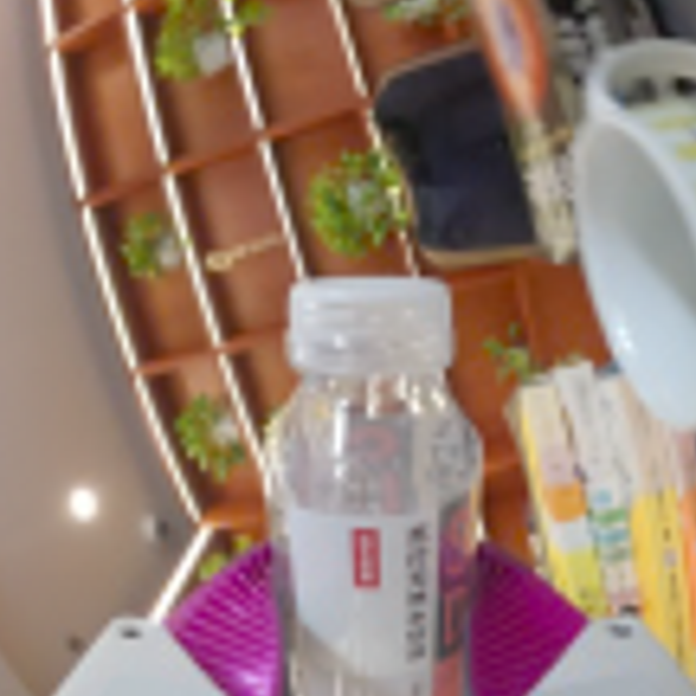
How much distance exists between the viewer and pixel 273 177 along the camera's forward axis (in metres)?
2.210

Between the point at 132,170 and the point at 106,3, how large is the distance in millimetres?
874

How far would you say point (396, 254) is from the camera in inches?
90.51

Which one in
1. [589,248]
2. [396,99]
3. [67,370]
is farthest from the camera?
[67,370]

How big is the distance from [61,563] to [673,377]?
7.506ft

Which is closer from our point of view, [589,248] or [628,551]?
[589,248]

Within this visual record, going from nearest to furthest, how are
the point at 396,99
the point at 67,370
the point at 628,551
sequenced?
1. the point at 628,551
2. the point at 396,99
3. the point at 67,370

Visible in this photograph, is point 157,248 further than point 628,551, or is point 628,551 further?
point 157,248

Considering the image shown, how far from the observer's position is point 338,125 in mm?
2186

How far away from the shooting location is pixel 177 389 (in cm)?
255.0

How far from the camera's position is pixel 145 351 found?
8.123 feet

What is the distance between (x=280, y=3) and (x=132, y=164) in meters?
0.979

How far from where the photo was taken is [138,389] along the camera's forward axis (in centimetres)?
241.4

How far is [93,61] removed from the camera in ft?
7.309

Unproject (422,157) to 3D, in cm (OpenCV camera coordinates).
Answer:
(12.2, -31.6, 89.7)

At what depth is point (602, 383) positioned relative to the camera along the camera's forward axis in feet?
0.852

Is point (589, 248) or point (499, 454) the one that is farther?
point (499, 454)

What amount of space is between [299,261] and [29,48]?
1.732m

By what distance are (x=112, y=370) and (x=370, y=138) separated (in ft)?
5.078

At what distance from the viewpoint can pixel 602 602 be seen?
27.0 cm

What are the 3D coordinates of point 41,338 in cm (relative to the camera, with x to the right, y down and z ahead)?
(-125.9, -2.3, 207.1)

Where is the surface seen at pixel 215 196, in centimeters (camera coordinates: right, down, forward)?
(-57.9, -65.0, 233.9)

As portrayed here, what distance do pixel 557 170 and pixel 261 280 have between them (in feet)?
7.112
